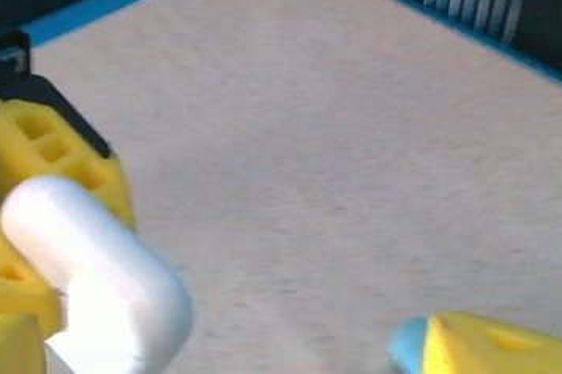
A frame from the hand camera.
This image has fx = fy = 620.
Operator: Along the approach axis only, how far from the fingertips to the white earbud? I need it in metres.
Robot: 0.038 metres.
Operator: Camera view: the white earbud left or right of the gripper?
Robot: Left.
